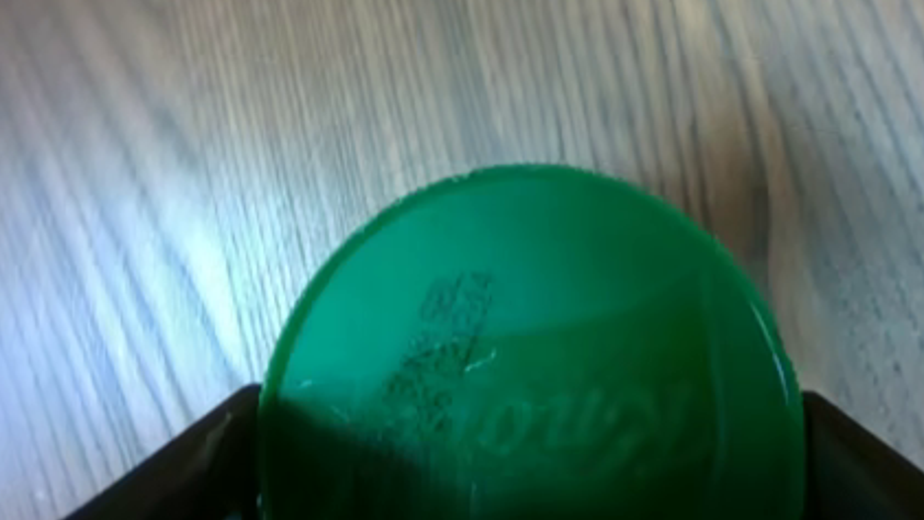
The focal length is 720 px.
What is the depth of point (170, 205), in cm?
21.8
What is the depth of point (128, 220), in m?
0.22
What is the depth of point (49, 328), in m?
0.23
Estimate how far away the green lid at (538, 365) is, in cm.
7.8
